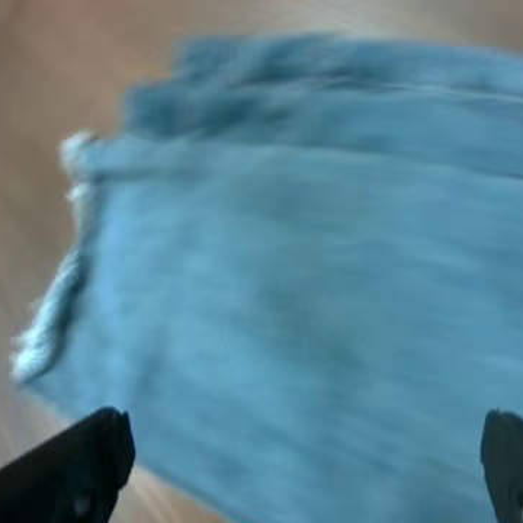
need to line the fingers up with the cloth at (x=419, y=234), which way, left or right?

Hmm, right.

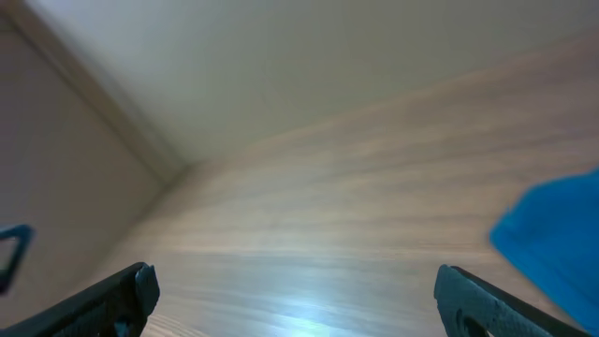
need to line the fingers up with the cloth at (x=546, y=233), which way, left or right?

Hmm, right.

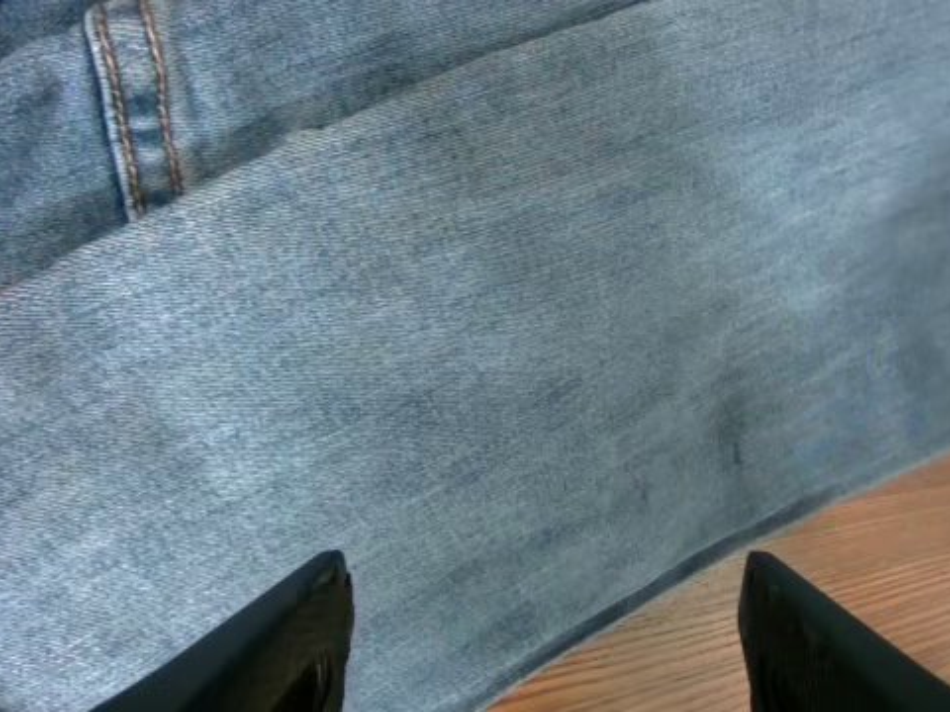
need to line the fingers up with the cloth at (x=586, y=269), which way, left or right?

Hmm, right.

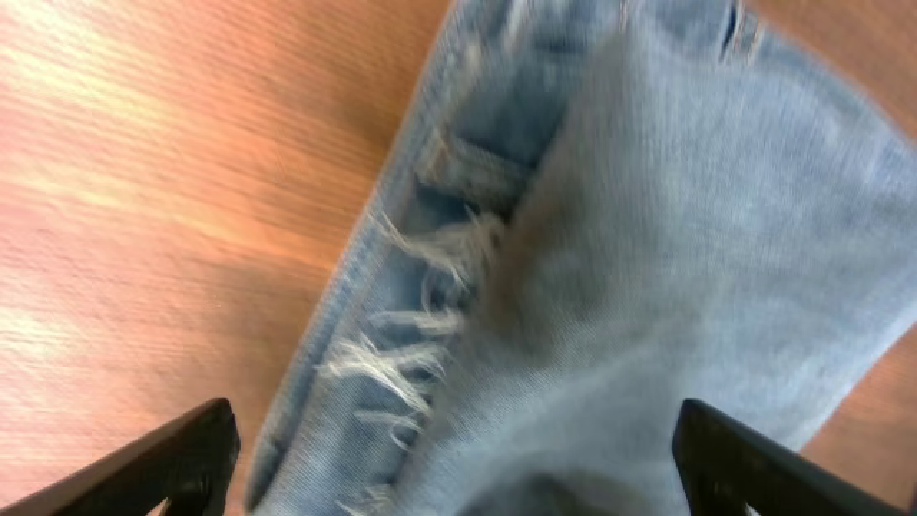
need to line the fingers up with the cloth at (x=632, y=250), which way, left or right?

Hmm, right.

